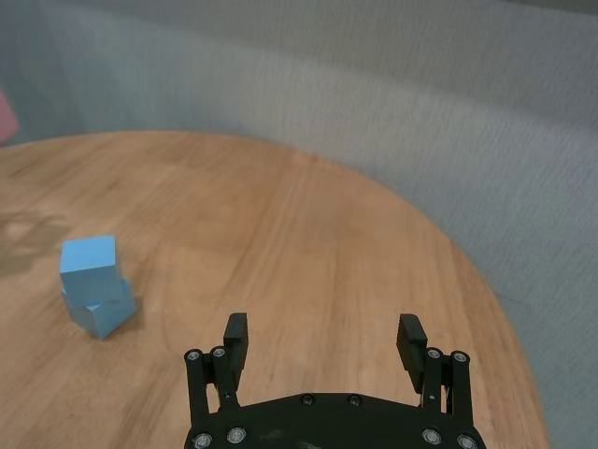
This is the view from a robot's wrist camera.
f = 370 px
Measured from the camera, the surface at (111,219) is 35 cm away.
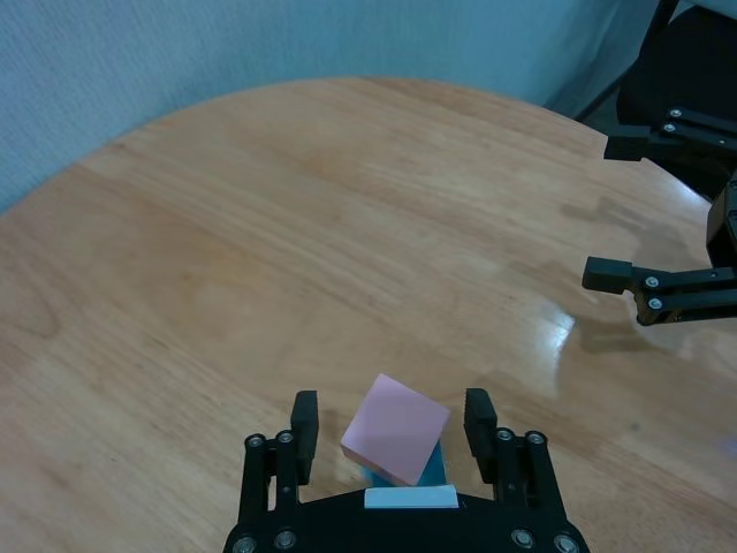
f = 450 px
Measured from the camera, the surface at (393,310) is 28 cm away.
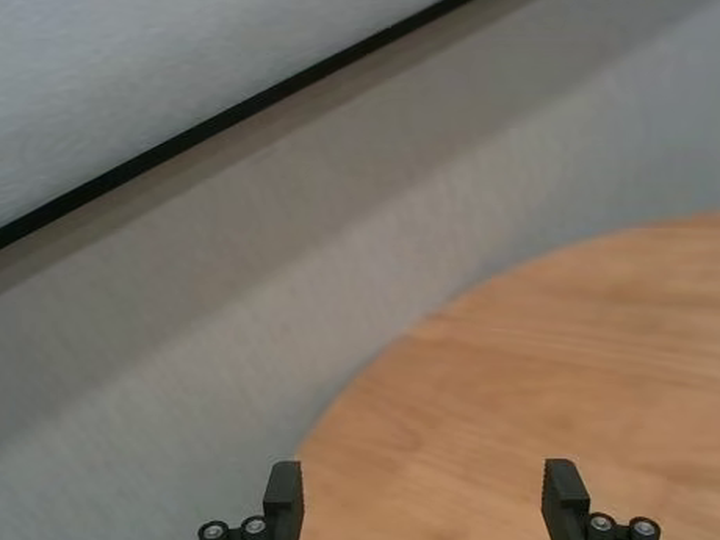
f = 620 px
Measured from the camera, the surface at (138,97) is 40 cm away.
